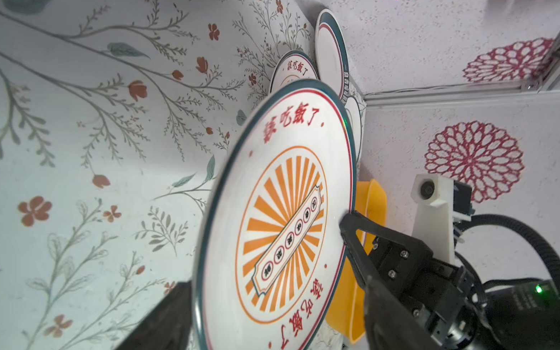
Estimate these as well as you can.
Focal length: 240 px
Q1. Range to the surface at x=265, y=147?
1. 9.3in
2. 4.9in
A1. 2

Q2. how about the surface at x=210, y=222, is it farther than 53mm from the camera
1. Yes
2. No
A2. 1

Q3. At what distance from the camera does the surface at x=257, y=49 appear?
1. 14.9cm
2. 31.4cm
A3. 2

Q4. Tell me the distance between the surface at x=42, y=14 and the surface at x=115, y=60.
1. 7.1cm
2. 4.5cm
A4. 2

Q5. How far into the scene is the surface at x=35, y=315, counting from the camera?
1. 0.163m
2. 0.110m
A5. 1

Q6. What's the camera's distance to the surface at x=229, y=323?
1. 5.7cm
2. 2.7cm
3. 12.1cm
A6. 3

